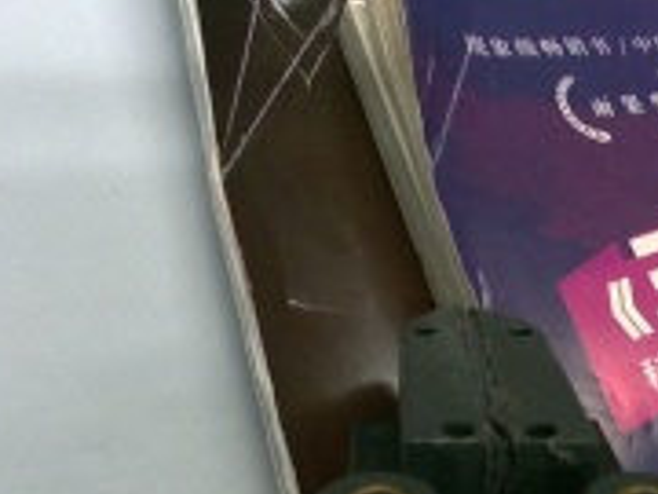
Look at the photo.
- As seen in the photo, which lies farther from the camera: pixel column 374, row 440 or pixel column 137, row 173?
1) pixel column 137, row 173 2) pixel column 374, row 440
- 1
- distance camera pixel column 129, row 301
1) 0.117 meters 2) 0.179 meters 3) 0.076 meters
- 1
- Checking: how far is pixel column 378, row 389 from my camera right now?
1) 0.107 meters 2) 0.188 meters
- 1
- Quick one: depth of pixel column 115, row 320?
1) 0.115 meters 2) 0.191 meters
- 1
